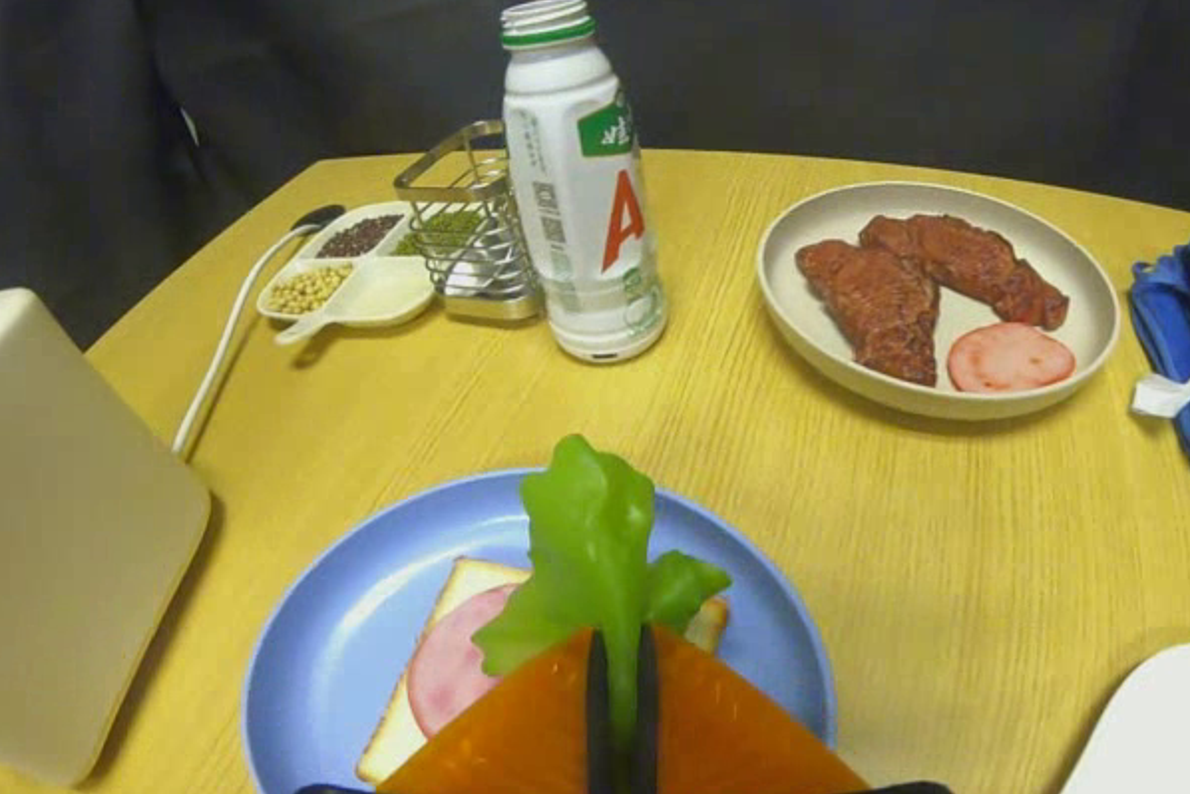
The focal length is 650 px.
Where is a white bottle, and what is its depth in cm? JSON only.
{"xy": [580, 188], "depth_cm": 27.1}
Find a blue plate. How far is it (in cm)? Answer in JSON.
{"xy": [321, 635], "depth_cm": 21.3}
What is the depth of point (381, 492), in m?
0.295
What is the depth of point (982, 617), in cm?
20.3
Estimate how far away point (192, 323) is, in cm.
44.6
